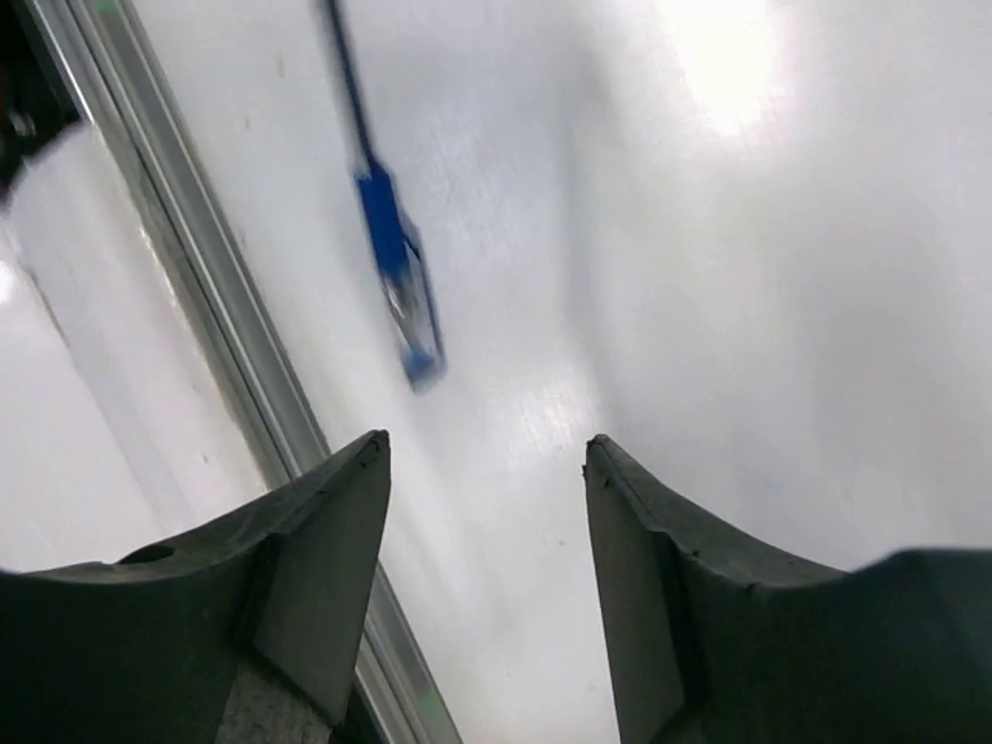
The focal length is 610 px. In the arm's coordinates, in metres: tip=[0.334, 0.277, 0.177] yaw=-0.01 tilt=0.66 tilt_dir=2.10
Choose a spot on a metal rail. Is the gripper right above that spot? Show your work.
Metal rail: pixel (95, 39)
Where the gripper would land: (626, 307)
Offset right in the picture ≈ -0.342 m
Offset up in the picture ≈ 0.143 m
Picture right, in the arm's axes = (cos(yaw), sin(yaw)) = (cos(-0.01), sin(-0.01)) = (1.000, -0.010)
Picture up, in the arm's axes = (-sin(yaw), cos(yaw)) = (0.010, 1.000)
Move = offset right × picture right + offset up × picture up = -0.342 × (1.000, -0.010) + 0.143 × (0.010, 1.000) = (-0.341, 0.146) m
Target = tip + move = (0.334, 0.277) + (-0.341, 0.146) = (-0.007, 0.423) m
Length of the move = √((-0.341)² + 0.146²) = 0.371 m
Lined up (within 0.02 m)? 0.371 ≥ 0.02, so no
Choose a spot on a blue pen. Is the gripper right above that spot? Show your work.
Blue pen: pixel (422, 321)
Where the gripper would land: (626, 307)
Offset right in the picture ≈ -0.114 m
Offset up in the picture ≈ -0.018 m
Picture right, in the arm's axes = (cos(yaw), sin(yaw)) = (cos(-0.01), sin(-0.01)) = (1.000, -0.010)
Picture up, in the arm's axes = (-sin(yaw), cos(yaw)) = (0.010, 1.000)
Move = offset right × picture right + offset up × picture up = -0.114 × (1.000, -0.010) + (-0.018) × (0.010, 1.000) = (-0.114, -0.017) m
Target = tip + move = (0.334, 0.277) + (-0.114, -0.017) = (0.220, 0.260) m
Length of the move = √((-0.114)² + (-0.017)²) = 0.115 m
Lined up (within 0.02 m)? 0.115 ≥ 0.02, so no
